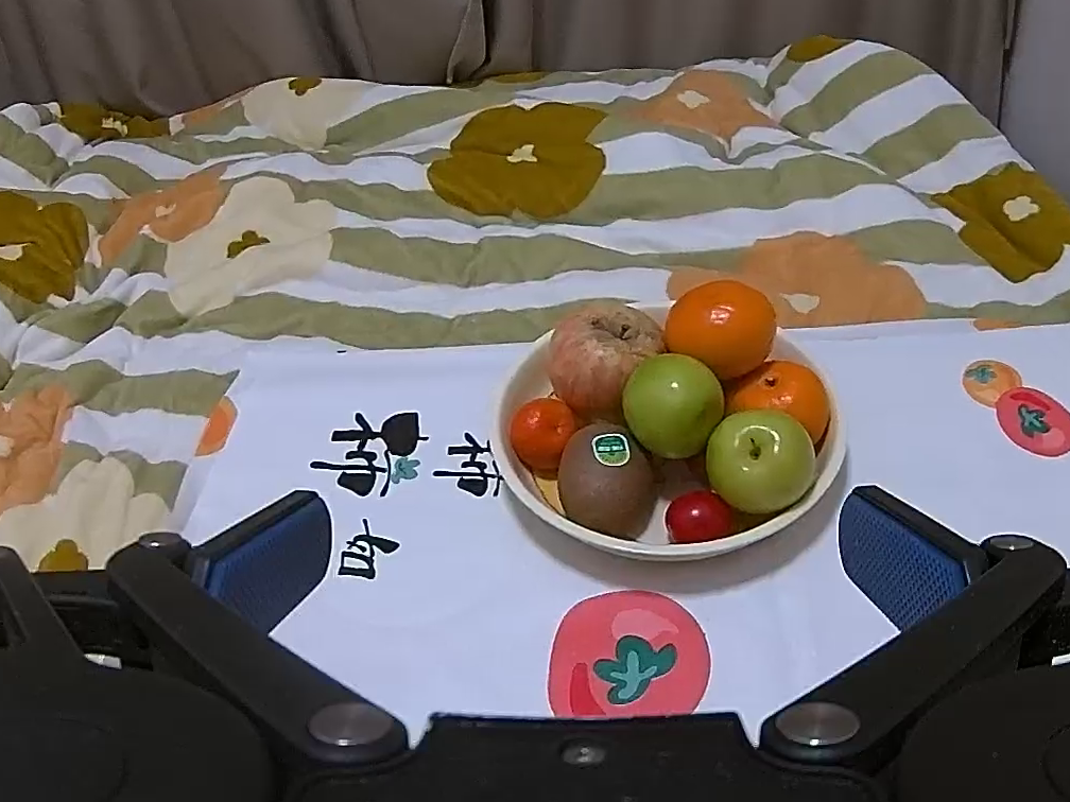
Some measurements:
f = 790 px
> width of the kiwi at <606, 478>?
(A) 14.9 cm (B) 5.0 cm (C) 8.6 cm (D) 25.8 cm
(B) 5.0 cm
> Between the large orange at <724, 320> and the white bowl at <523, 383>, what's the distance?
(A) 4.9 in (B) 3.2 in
(A) 4.9 in
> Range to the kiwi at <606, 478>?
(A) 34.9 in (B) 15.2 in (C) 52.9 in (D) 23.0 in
(B) 15.2 in
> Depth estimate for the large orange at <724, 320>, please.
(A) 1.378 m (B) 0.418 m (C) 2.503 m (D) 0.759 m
(B) 0.418 m
